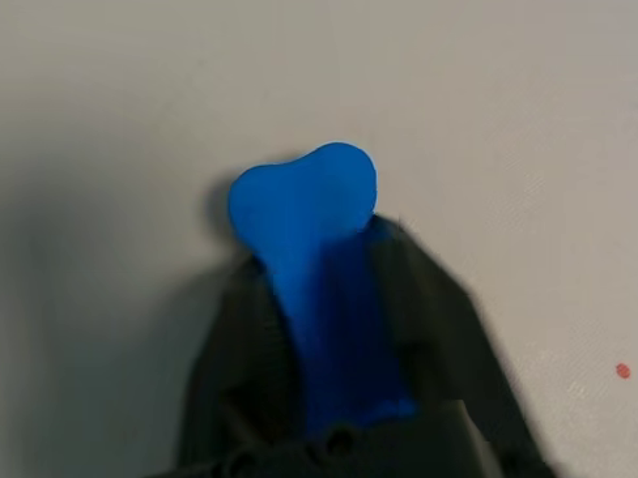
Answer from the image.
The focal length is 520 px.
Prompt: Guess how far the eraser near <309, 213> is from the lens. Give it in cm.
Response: 13 centimeters

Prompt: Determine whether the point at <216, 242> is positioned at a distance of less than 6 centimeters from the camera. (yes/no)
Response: No

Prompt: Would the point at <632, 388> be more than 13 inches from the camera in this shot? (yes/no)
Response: No

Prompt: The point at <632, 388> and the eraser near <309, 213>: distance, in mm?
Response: 110 millimeters

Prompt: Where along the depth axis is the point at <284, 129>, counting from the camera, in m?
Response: 0.15 meters

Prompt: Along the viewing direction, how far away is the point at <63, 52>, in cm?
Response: 15 centimeters

